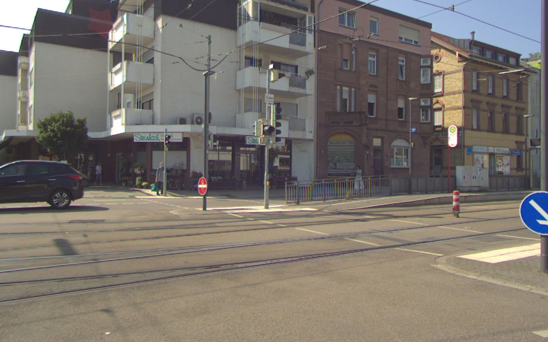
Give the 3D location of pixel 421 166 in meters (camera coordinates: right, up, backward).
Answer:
(13.44, 0.41, -38.38)

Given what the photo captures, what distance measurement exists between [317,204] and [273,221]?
539 centimetres

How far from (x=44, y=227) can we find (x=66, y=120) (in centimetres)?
1711

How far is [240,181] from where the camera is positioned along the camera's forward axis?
26.0 metres

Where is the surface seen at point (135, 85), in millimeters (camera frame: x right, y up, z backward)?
(-8260, 4901, -23134)

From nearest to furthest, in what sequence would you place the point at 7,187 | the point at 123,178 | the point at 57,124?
the point at 7,187, the point at 57,124, the point at 123,178

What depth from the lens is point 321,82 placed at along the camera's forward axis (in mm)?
30788

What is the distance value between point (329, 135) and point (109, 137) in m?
17.0

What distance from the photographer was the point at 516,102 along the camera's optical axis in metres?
49.2

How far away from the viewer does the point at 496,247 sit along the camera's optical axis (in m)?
6.44

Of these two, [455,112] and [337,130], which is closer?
[337,130]

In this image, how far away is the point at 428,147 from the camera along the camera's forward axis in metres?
45.2

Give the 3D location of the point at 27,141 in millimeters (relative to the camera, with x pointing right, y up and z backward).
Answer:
(-19151, 2135, -29405)

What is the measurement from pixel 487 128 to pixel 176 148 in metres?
35.7

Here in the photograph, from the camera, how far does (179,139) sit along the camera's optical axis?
22467 millimetres

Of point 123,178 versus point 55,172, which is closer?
point 55,172

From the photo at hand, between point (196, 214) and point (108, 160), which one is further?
point (108, 160)

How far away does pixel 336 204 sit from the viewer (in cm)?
1617

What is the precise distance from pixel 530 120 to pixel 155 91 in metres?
47.4

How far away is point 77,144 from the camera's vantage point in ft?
81.2

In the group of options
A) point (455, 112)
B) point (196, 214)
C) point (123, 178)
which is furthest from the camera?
point (455, 112)

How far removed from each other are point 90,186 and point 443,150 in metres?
38.5

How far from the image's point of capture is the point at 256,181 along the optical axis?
91.5ft
